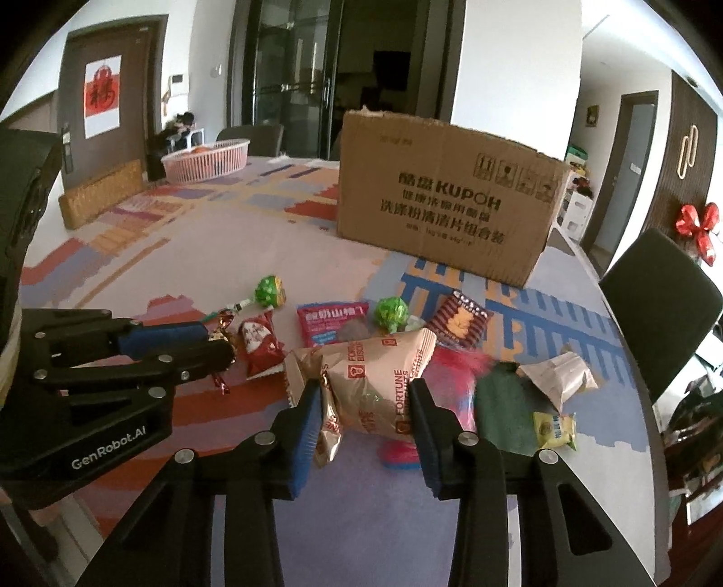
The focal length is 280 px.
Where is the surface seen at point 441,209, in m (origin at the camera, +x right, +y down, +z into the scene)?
(0.075, -0.100, 0.254)

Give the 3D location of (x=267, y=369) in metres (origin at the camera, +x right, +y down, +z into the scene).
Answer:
(-0.060, 0.036, 0.160)

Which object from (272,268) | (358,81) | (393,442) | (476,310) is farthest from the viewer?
(358,81)

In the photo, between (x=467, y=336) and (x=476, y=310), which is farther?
(x=476, y=310)

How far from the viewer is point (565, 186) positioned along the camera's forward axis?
0.190 m

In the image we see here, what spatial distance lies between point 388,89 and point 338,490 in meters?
3.524

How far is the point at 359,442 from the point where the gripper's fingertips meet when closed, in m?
0.039

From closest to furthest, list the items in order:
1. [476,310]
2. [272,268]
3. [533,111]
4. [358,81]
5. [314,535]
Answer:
[314,535], [476,310], [272,268], [533,111], [358,81]

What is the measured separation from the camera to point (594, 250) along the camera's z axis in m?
2.478

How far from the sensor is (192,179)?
519 millimetres

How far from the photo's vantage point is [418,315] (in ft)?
0.753

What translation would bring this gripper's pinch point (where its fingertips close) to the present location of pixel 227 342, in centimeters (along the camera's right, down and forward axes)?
(-7.5, -1.9, 0.7)

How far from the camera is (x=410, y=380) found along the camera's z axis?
0.108 m

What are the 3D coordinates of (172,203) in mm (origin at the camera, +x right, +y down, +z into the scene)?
(-374, -207, 414)

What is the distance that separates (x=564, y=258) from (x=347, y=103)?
3424 millimetres

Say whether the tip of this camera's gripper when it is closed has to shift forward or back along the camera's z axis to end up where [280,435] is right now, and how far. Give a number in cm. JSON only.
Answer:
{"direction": "back", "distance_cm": 5.1}

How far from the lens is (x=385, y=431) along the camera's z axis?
10.5 cm

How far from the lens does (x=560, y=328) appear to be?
23.2 centimetres

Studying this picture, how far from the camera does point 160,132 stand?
1.407m

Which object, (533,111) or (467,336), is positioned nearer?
(467,336)

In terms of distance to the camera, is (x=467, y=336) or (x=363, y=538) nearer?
(x=363, y=538)

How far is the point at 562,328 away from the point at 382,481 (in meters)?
0.230

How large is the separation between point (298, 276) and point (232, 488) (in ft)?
0.719

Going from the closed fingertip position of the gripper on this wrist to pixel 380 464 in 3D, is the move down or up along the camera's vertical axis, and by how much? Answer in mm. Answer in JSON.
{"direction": "down", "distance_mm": 46}

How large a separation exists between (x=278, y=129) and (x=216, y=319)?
848 mm

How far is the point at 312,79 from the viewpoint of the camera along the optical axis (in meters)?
1.239
